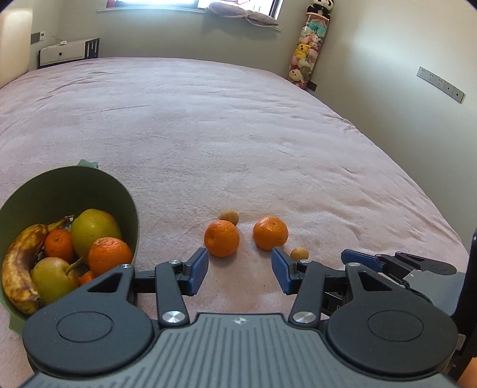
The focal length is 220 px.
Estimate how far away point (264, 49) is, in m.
1.926
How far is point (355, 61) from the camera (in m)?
1.540
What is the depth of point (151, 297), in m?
0.206
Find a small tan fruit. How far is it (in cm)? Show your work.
Position in the image: (231, 216)
Opposite edges: (221, 212), (238, 219)
Size in pixels = √((238 − 221)² + (219 − 212)²) = 18 px
Physical size ≈ 2.5 cm
Depth = focal length × physical size ÷ size in pixels = 220 × 2.5 ÷ 18 = 30.6 cm
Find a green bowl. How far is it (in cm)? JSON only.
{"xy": [58, 193], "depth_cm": 21.5}
